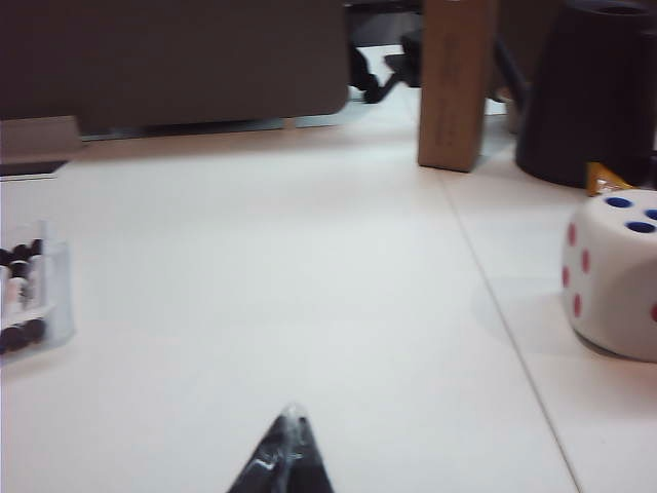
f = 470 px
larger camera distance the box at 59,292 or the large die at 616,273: The box.
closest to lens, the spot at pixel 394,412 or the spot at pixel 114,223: The spot at pixel 394,412.
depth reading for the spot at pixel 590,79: 45.0 cm.
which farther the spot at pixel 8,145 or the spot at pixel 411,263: The spot at pixel 8,145.
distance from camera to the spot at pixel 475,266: 37.9 cm.
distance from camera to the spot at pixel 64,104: 70.9 cm.
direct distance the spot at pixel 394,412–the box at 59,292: 29.6 cm.
